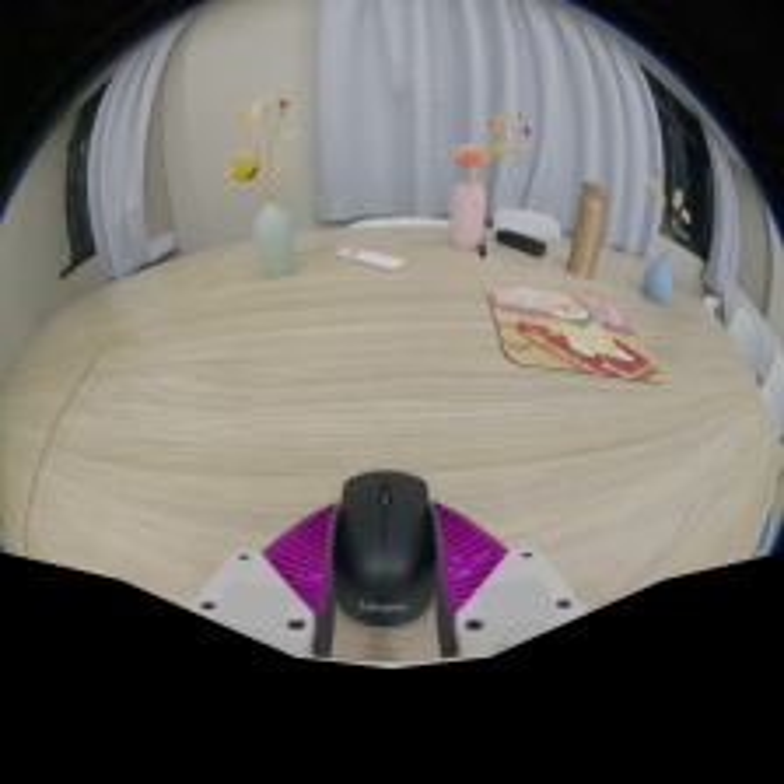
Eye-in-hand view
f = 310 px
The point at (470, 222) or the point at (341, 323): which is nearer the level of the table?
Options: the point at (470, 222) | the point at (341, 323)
the point at (341, 323)
